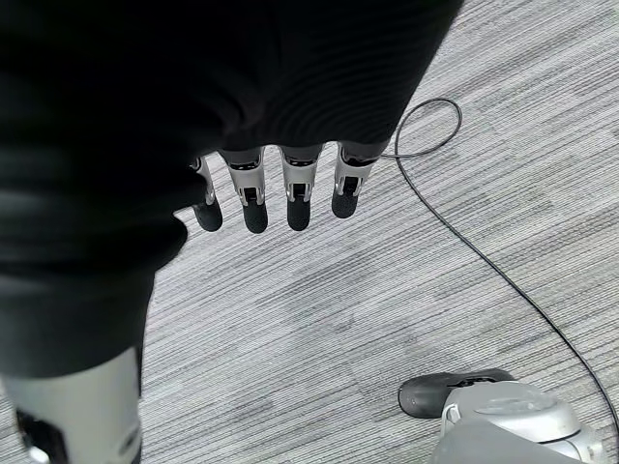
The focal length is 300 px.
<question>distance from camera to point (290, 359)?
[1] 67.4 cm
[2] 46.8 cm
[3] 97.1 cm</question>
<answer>1</answer>
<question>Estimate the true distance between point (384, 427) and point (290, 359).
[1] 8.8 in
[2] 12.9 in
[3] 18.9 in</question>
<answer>1</answer>
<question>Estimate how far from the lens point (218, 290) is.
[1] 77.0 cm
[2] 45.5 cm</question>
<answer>1</answer>
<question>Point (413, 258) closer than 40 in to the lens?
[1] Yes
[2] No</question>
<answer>1</answer>
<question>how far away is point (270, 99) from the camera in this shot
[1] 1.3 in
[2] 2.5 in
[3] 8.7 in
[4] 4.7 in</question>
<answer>2</answer>
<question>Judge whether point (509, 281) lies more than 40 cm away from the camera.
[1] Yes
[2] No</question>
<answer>1</answer>
